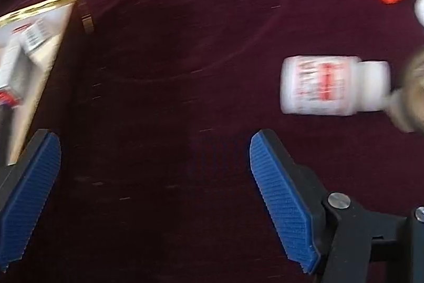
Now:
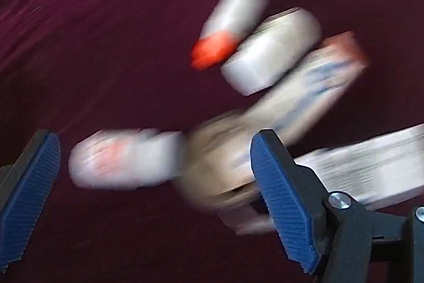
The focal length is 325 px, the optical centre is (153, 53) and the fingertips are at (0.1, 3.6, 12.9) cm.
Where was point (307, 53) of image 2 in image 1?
out of view
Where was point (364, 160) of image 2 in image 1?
out of view
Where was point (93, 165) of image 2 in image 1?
[302, 88]
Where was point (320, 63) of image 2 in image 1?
out of view
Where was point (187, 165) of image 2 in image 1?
[396, 94]
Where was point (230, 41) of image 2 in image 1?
out of view
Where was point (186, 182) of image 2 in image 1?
[398, 109]
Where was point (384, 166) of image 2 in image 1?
out of view
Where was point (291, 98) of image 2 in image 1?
out of view
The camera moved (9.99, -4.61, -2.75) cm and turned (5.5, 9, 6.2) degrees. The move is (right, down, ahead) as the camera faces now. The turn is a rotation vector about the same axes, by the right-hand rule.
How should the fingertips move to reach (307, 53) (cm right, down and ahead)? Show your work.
In image 1: out of view, so can't triangulate
Depth by eye: about 22.4 cm
Right of the camera: about 11.6 cm
Down from the camera: about 0.0 cm
Offset = (right, down, depth) - fingertips = (11.6, 0.0, 22.4) - (0.1, 3.6, 12.9) = (11.5, -3.6, 9.5) cm
Between the fingers? no
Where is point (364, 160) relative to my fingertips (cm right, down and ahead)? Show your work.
In image 1: out of view, so can't triangulate
Depth by eye: about 13.4 cm
Right of the camera: about 10.9 cm
Down from the camera: about 5.5 cm
Offset = (right, down, depth) - fingertips = (10.9, 5.5, 13.4) - (0.1, 3.6, 12.9) = (10.8, 1.9, 0.5) cm
Between the fingers? no
